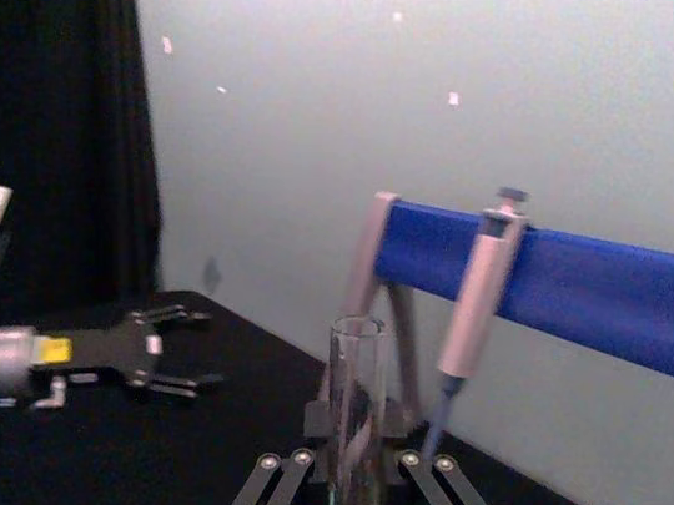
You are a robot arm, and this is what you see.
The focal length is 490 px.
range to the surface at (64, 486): 430 mm
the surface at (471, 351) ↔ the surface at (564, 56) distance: 261 mm
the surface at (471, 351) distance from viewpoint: 340 mm
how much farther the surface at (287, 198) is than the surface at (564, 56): 297 mm
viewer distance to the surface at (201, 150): 856 mm
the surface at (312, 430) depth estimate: 143 mm
